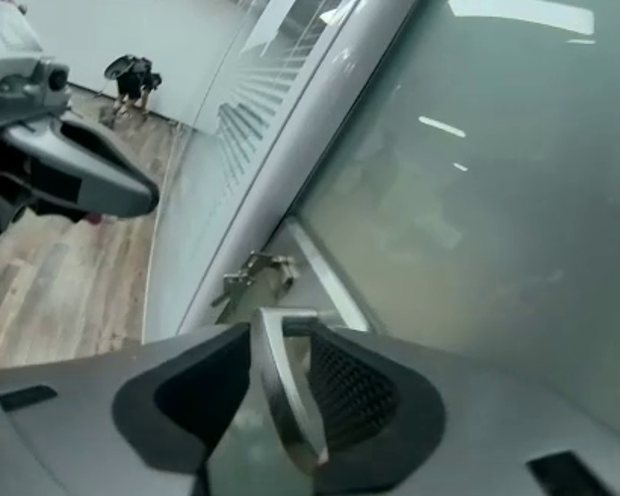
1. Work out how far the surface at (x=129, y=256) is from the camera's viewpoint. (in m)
1.206 m
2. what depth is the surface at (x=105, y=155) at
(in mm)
123 mm
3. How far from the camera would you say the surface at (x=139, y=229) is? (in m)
1.413 m
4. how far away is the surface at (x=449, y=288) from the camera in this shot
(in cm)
13.6 cm
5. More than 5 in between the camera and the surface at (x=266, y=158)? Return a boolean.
true
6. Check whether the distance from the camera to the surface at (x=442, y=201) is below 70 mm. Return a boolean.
false
